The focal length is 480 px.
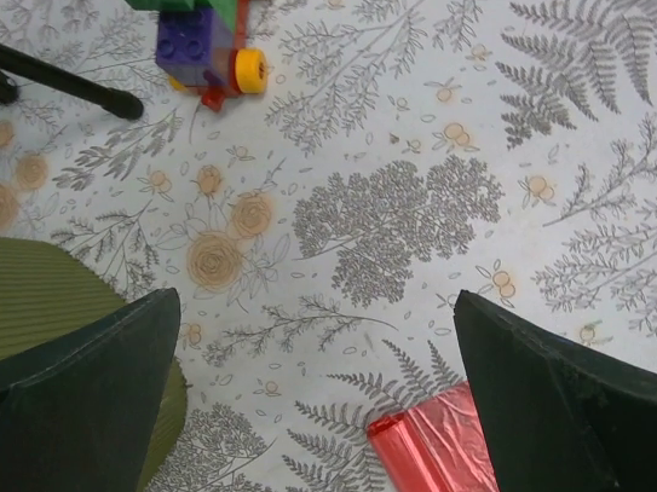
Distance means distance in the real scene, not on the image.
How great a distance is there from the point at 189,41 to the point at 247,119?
0.244 ft

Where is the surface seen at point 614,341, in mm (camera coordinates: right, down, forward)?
(169, 56, 280)

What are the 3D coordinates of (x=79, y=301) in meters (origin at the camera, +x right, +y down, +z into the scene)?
(-0.165, 0.037, 0.310)

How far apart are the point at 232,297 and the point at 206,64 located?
149 mm

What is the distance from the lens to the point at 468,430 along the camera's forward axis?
0.293 m

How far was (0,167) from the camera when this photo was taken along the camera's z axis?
1.163 ft

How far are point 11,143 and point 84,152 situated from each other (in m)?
0.064

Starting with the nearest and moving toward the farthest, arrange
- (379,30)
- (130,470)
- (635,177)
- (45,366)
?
(45,366) → (130,470) → (635,177) → (379,30)

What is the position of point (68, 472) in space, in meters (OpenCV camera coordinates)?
(-0.047, 0.041, 0.085)

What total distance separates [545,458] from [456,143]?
0.233 metres

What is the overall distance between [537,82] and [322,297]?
0.619ft

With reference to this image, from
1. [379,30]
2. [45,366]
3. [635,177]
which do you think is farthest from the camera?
[379,30]

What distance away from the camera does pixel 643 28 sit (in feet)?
0.915

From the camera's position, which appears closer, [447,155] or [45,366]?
[45,366]

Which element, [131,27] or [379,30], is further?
[131,27]

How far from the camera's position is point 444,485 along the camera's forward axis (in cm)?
29.1

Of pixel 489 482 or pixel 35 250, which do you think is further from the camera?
pixel 35 250

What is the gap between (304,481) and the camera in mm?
311

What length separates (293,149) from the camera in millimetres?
315

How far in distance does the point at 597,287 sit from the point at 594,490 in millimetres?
237

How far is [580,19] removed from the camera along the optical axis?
28.5 centimetres

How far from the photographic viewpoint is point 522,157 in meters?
0.290

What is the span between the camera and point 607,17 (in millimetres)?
282
